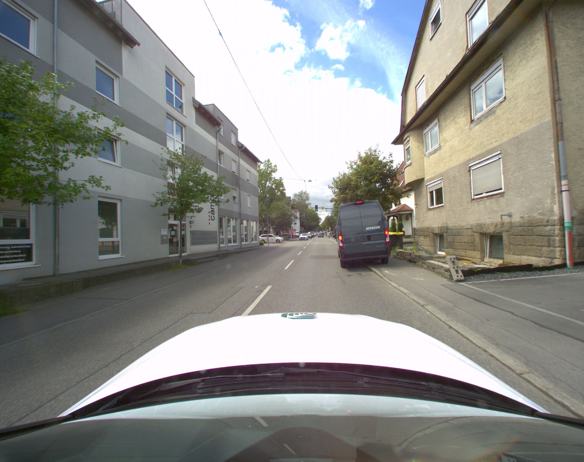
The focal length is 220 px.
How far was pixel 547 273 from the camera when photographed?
19.5 feet

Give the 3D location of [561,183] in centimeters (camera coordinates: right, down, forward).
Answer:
(740, -127, 610)

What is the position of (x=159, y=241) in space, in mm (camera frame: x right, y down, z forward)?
(-7674, 668, 12282)

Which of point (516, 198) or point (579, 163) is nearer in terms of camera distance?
point (579, 163)

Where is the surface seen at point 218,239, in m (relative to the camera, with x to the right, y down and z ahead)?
(-6.55, 0.77, 18.41)

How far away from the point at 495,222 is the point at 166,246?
1580 centimetres

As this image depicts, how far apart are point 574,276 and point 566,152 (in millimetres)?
3455

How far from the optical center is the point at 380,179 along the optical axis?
19.4 metres

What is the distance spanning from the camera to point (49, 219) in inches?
299

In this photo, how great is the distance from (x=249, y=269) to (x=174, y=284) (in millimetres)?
3298

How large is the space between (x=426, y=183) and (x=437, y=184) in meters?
1.07

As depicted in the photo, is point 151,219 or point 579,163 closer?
point 579,163

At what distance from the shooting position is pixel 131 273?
29.1 ft

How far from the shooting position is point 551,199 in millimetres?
6303

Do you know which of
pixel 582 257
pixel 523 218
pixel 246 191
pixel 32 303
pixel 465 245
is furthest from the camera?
pixel 246 191

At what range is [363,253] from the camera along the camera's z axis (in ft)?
28.7

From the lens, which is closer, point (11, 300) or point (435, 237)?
point (11, 300)

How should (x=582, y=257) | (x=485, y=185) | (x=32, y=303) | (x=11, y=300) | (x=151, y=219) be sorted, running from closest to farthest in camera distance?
(x=11, y=300) → (x=32, y=303) → (x=582, y=257) → (x=485, y=185) → (x=151, y=219)

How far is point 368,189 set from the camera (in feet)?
57.9

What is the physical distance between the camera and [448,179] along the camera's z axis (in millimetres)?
10880

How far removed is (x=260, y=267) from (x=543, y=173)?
10.4 meters

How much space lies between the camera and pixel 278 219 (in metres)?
43.2

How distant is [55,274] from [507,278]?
14318 millimetres
